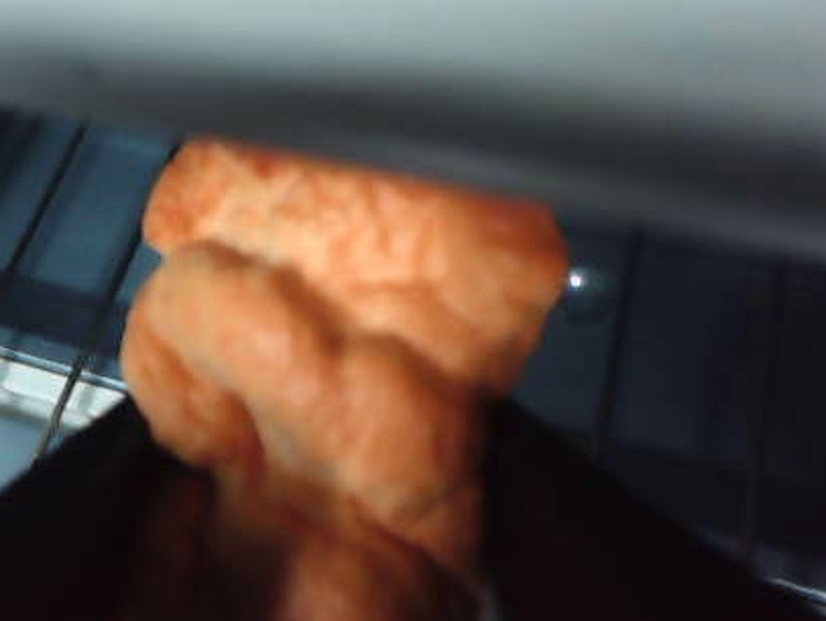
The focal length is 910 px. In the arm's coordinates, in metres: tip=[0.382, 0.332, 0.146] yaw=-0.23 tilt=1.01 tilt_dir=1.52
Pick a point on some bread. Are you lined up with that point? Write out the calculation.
Bread: pixel (342, 318)
Where the gripper would land, going straight down: (314, 410)
Gap right in the image: about 0.011 m
Gap up in the image: about -0.003 m
Image right, in the arm's axes = (cos(yaw), sin(yaw)) = (cos(-0.23), sin(-0.23)) = (0.974, -0.228)
Image up, in the arm's axes = (-sin(yaw), cos(yaw)) = (0.228, 0.974)
Move = gap right * image right + gap up * image up = 0.011 * (0.974, -0.228) + (-0.003) * (0.228, 0.974) = (0.010, -0.005) m
Target = tip + move = (0.382, 0.332) + (0.010, -0.005) = (0.392, 0.327) m
Distance to move = sqrt(0.010^2 + (-0.005)^2) = 0.011 m
Lined up (within 0.02 m)? 0.011 < 0.02, so yes
